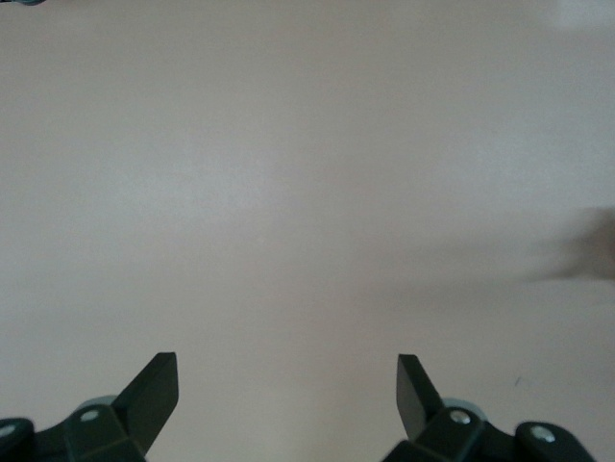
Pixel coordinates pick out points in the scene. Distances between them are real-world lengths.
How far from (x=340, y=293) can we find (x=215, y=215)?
251mm

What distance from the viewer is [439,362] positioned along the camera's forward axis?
2.083 ft

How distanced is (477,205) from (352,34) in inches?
13.68

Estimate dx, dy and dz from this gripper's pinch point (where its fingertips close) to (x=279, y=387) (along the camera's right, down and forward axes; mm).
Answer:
(-45, 205, 489)

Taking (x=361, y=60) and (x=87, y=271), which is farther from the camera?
(x=87, y=271)

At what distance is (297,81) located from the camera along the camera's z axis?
61.4cm

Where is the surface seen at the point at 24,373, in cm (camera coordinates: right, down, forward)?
(-52.3, 25.3, 67.5)

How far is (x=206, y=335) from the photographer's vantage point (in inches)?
25.71

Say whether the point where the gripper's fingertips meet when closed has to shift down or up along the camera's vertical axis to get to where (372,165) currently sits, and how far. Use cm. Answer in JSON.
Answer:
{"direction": "up", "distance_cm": 17.8}

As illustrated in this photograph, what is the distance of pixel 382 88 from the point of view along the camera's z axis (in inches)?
23.94

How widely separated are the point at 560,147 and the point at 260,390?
64.8cm

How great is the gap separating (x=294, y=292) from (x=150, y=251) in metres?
0.261

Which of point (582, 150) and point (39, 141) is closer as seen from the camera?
point (582, 150)

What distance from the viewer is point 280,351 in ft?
2.127

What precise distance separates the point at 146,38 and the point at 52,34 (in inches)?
6.44

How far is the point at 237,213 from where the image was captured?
2.081 ft

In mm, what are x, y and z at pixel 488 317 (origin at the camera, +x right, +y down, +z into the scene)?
(301, 138, 625)

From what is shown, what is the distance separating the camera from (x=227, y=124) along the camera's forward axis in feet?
2.050

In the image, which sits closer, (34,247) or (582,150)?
(582,150)

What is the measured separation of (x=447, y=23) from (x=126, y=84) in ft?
1.777

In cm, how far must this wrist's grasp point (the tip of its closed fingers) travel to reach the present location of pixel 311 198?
47.8

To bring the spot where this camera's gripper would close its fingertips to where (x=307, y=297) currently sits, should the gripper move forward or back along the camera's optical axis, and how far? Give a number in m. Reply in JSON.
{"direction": "forward", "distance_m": 0.475}

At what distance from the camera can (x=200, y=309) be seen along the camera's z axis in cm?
65.0

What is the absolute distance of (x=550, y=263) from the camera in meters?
0.613

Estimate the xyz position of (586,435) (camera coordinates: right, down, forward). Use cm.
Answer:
(47.0, 34.0, 63.0)
